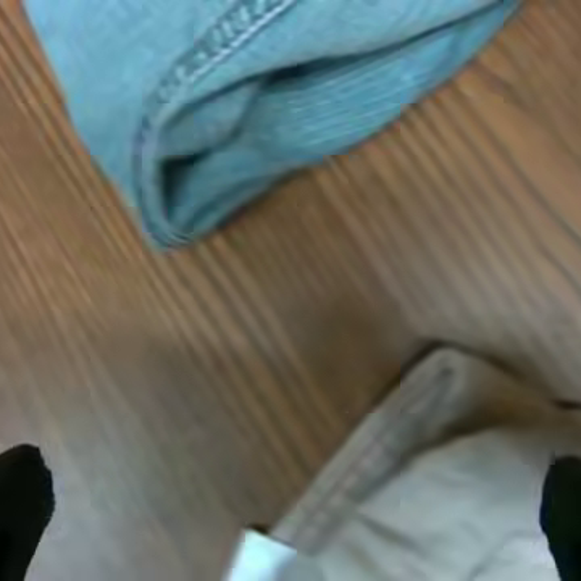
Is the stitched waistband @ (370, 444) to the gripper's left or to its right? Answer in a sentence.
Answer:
For alignment with the stitched waistband @ (370, 444), the direction of travel is right.
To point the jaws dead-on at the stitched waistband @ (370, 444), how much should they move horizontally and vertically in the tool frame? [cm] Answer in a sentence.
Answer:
The alignment correction needed for the stitched waistband @ (370, 444) in the gripper's own frame is 2.7 centimeters right and 6.1 centimeters down.
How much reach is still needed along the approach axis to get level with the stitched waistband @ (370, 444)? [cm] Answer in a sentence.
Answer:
Along the gripper's pointing direction, the stitched waistband @ (370, 444) lies ahead of the fingertips by 7.5 centimeters.
